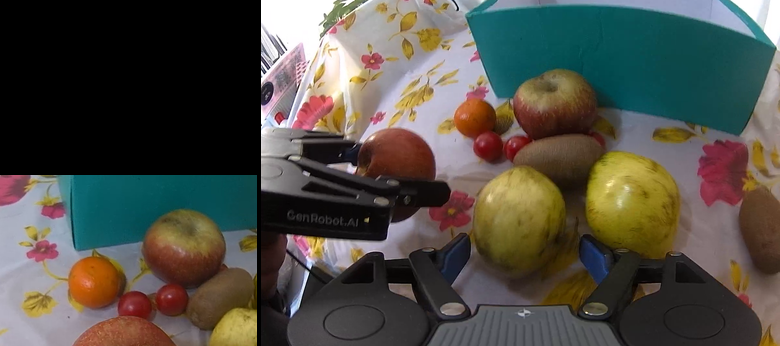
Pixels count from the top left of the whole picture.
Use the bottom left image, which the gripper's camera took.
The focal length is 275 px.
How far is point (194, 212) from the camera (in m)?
0.224
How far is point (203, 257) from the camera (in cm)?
20.2
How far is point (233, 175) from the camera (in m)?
0.224
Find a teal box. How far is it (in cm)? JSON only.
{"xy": [180, 194], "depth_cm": 23.1}
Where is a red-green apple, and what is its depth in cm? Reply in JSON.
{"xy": [184, 247], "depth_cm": 20.2}
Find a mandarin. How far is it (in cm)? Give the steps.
Location: (95, 282)
Endpoints: (72, 265), (117, 298)
Apparent span = √((117 - 72)² + (298 - 265)²) = 56 px
Physical span ≈ 4.3 cm
Depth = focal length × physical span / apparent span = 275 × 4.3 / 56 = 21.1 cm
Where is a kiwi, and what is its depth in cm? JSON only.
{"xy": [220, 297], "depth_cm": 19.7}
